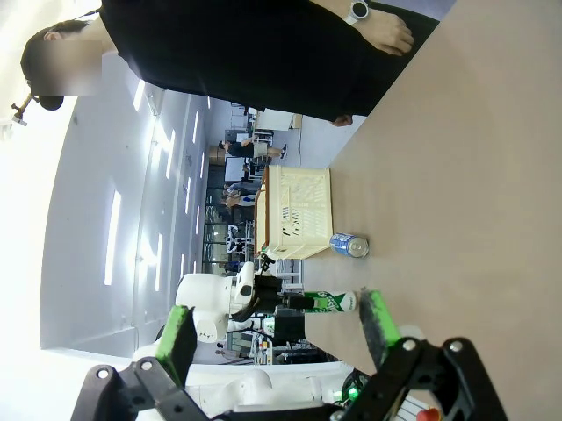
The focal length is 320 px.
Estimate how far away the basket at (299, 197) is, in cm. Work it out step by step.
Physical span ≈ 17.7 cm
Opposite edges: (266, 212), (330, 212)
Apparent span = 330 − 266 = 64 px
Distance from the camera = focal length × physical span ÷ apparent span = 320 × 17.7 ÷ 64 = 88.5 cm
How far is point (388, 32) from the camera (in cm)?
52.0
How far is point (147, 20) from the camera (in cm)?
48.8
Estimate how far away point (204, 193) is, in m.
4.60
